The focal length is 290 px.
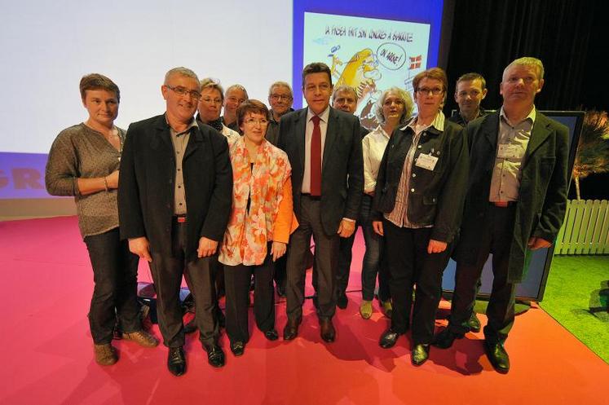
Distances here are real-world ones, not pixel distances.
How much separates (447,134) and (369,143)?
29.5 inches

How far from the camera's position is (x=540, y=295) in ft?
8.64

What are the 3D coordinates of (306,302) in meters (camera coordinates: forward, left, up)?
(2.69, -0.02, -0.92)

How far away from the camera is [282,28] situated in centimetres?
423

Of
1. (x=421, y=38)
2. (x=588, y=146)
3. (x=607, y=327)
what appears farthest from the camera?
(x=421, y=38)

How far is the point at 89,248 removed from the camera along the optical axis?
176 centimetres

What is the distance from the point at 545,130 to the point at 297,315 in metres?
1.97

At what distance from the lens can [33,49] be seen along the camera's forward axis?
4066 millimetres

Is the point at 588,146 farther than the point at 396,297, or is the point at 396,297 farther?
the point at 588,146

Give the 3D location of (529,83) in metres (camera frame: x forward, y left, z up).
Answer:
(1.65, -1.26, 0.67)

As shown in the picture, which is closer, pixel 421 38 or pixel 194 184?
pixel 194 184

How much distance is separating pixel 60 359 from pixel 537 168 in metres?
3.20

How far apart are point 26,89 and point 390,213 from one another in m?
5.27

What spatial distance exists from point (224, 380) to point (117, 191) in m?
1.29

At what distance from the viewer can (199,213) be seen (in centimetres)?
166

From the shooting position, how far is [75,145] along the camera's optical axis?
1669 mm

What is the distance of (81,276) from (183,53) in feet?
10.5

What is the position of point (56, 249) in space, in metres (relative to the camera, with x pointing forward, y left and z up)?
(3.73, 3.16, -0.60)

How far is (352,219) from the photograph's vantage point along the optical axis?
2018mm

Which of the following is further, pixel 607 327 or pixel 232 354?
pixel 607 327

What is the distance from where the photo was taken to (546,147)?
5.46 feet

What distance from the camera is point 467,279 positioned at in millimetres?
2029

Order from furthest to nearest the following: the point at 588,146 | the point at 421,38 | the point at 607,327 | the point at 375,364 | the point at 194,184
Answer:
the point at 421,38
the point at 588,146
the point at 607,327
the point at 375,364
the point at 194,184
